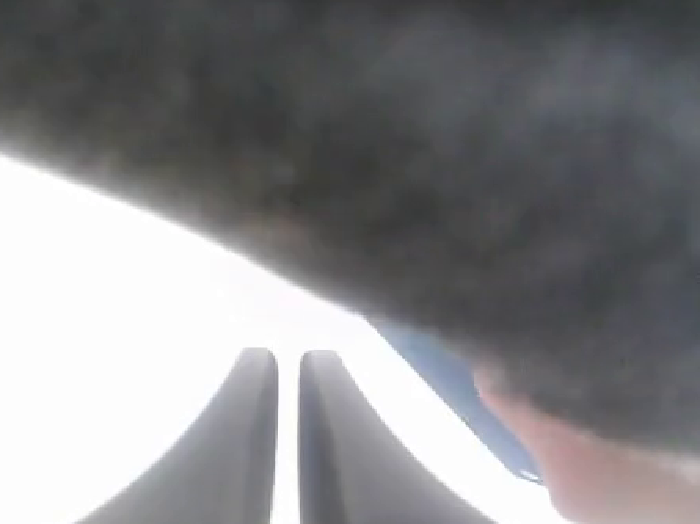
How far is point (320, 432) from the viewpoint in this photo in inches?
3.64

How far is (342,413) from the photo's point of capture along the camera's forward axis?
95mm

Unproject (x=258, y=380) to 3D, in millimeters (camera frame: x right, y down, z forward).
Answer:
(-12, 16, 104)

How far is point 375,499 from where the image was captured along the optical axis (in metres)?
0.075

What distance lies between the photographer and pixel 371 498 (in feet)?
0.246

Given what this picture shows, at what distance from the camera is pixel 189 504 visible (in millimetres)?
71

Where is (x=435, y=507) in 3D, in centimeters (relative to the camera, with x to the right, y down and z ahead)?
(0.8, 2.3, 7.4)

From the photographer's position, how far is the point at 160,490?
0.245ft

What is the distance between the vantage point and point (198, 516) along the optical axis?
0.226ft

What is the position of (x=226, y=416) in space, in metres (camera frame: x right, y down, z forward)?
(-0.015, 0.018, 0.092)

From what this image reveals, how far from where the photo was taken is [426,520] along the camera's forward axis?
0.071 metres

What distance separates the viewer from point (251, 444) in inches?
3.39
